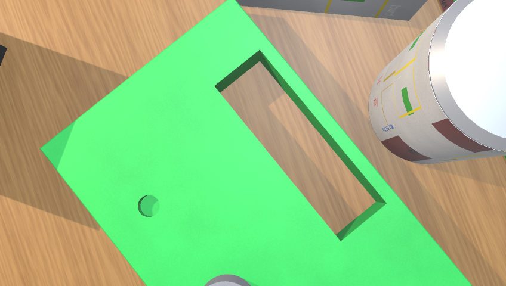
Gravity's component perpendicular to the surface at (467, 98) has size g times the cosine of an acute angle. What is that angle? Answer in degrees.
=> 0
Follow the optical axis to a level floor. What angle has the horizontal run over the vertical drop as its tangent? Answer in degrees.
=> 4
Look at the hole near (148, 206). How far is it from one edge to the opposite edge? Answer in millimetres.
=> 12
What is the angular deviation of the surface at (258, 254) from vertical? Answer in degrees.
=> 90
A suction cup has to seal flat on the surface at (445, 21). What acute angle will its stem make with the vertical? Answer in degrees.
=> 45
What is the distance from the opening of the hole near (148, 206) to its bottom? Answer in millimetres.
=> 7
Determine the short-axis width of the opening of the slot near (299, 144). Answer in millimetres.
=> 32
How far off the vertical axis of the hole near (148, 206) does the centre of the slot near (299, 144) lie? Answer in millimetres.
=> 88
